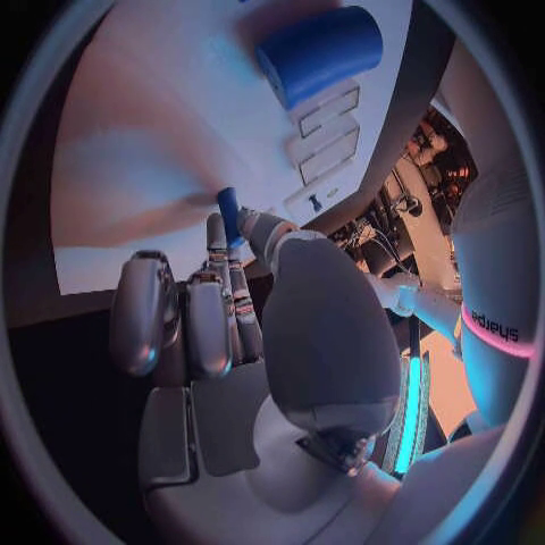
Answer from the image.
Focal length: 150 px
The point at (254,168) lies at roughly 13 centimeters from the camera.
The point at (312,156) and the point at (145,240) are 17 centimeters apart.
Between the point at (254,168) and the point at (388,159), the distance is 31 centimeters.
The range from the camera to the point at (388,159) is 23 centimeters.
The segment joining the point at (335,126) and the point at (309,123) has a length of 3 centimeters.
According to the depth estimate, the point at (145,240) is 12 centimeters from the camera.
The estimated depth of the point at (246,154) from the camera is 11 centimeters.
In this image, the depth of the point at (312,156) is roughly 12 centimeters.
